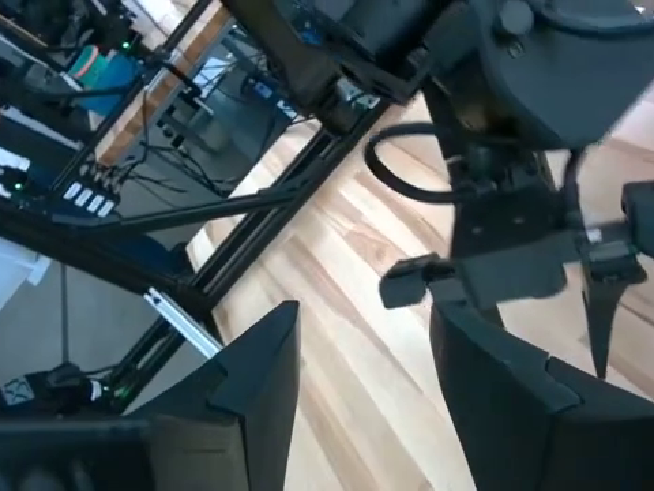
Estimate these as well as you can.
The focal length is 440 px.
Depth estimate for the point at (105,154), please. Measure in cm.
Roughly 153.9 centimeters.

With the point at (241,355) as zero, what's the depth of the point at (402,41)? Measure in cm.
Roughly 15.6 centimeters.

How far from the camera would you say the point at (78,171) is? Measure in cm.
Roughly 164.3 centimeters.

